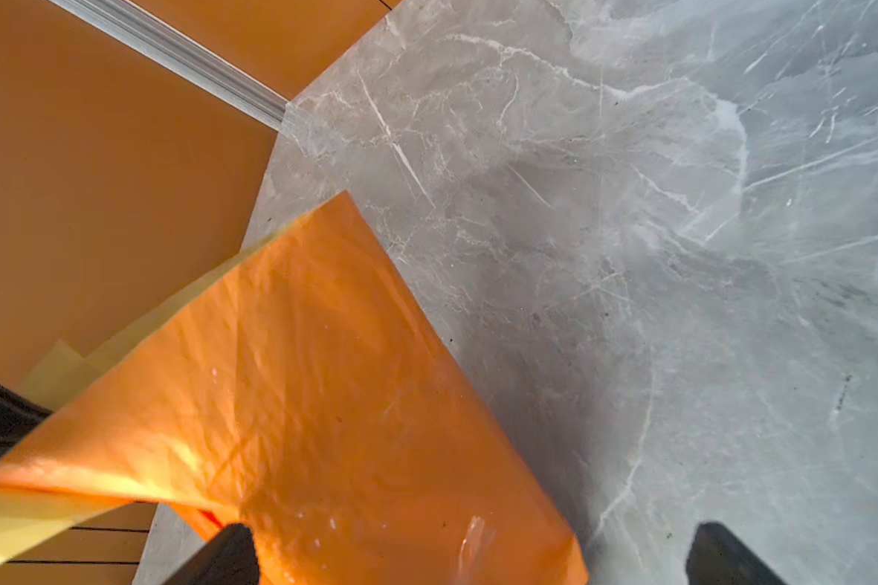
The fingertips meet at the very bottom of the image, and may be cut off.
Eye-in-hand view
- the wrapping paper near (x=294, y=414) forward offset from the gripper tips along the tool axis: 53 mm
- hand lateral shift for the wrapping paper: Left 54 mm
